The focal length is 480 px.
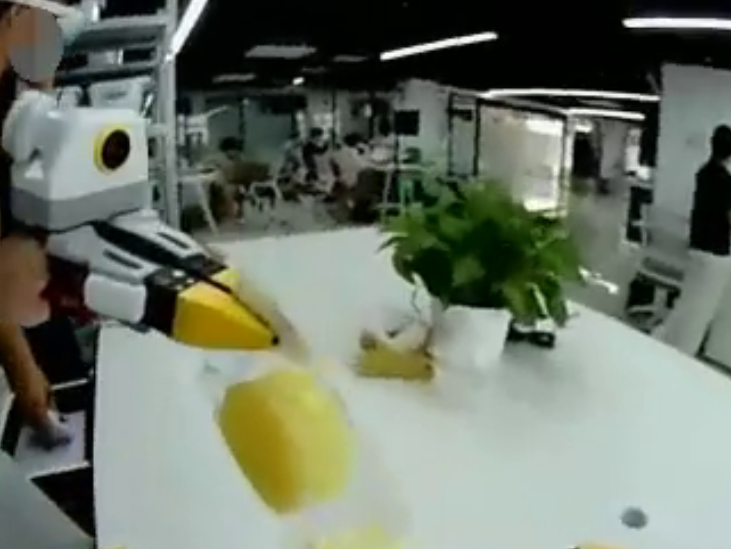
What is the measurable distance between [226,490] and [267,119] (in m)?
6.077

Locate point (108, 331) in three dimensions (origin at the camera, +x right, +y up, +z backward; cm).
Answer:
(-59.9, -11.6, -100.1)

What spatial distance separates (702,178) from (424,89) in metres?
4.275

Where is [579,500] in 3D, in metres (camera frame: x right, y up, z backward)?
(0.279, -0.279, -0.522)

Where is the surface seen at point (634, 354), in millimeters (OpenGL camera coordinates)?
(610, -160, -957)

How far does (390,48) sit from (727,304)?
499.6 centimetres

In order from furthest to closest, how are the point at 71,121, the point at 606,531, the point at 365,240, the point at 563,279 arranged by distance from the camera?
1. the point at 365,240
2. the point at 563,279
3. the point at 606,531
4. the point at 71,121

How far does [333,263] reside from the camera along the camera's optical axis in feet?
5.160

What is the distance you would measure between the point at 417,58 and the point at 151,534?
645.4 cm

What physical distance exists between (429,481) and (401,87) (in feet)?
20.302

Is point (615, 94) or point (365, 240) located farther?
point (615, 94)

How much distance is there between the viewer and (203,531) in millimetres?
463

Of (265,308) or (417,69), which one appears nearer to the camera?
(265,308)

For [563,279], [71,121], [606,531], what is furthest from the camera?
[563,279]

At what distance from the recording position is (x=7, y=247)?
23.0 cm

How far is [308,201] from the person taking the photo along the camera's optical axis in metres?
6.218

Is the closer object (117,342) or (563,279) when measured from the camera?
(563,279)

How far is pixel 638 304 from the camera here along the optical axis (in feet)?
10.940

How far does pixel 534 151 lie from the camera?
222.50 inches

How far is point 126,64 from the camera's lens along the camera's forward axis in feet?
8.882

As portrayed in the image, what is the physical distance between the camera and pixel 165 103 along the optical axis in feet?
6.819

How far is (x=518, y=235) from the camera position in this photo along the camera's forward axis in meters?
0.767

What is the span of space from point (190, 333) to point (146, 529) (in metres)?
0.390
